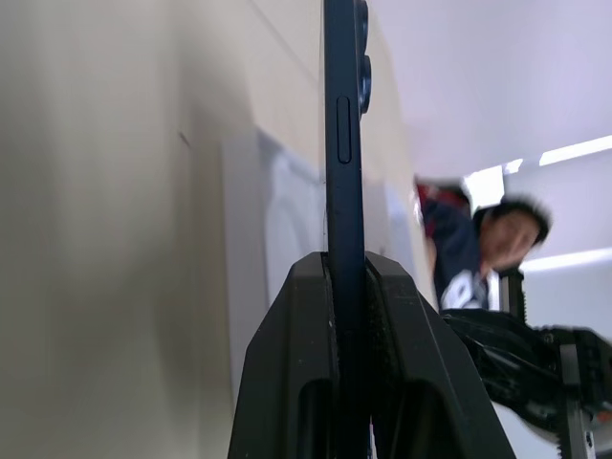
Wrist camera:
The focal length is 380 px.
(1) How far into the scene is the point at column 147, row 52, counting from the camera (cm)? Answer in JSON.
Solution: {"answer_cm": 16.1}
(2) Range to the point at column 422, row 332 (cm)? Answer in JSON.
Solution: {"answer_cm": 6.4}
(3) As seen in the photo, which lies farther from the camera: the point at column 321, row 292 or the point at column 143, row 98? Answer in JSON.
Solution: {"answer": "point at column 143, row 98"}
(4) How far does the point at column 177, row 334 lie from the point of view of this shot (cm)? Answer in JSON.
Solution: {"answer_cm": 14.1}
(5) How far does the point at column 280, row 320 lie from the point of view of this shot (cm)? Answer in JSON.
Solution: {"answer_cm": 7.0}
